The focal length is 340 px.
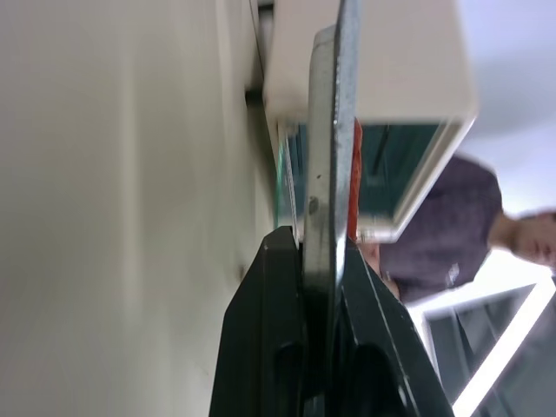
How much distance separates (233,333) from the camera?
0.200ft

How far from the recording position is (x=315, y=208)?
0.062 m

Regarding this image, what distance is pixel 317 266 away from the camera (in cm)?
6.3

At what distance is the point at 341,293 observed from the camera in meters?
0.064

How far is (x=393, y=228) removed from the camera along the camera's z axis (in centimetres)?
48.9

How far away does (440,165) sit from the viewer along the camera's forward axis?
338mm

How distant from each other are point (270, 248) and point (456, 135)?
0.932 ft

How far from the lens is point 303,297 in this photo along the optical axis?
63 mm

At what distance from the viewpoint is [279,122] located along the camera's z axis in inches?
11.50

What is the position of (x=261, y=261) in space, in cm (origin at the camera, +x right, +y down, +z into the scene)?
(-0.3, 1.1, 7.3)

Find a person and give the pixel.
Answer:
(468, 234)

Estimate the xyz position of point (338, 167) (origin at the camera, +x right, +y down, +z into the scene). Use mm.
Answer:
(10, -7, 59)
